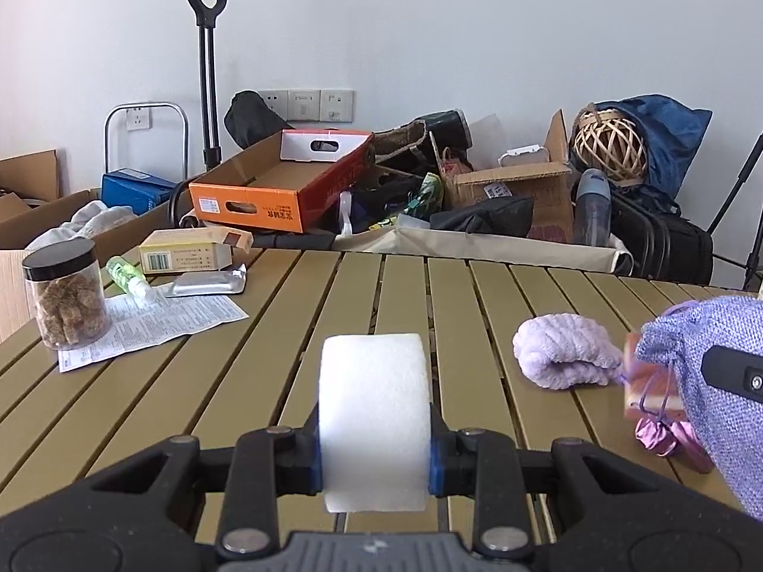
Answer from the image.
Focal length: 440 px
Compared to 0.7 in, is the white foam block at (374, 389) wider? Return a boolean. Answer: True
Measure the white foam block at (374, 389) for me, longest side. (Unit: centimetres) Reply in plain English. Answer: Physically, the white foam block at (374, 389) is about 5.1 cm in length.
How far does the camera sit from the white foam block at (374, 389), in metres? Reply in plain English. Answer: In camera coordinates, the white foam block at (374, 389) has a depth of 0.117 m.
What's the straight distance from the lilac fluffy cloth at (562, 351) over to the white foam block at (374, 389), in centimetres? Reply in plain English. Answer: The Euclidean distance from the lilac fluffy cloth at (562, 351) to the white foam block at (374, 389) measures 26.8 cm.
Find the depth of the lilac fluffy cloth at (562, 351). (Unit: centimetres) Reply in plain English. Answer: Relative to the camera, the lilac fluffy cloth at (562, 351) sits at a depth of 33.7 cm.
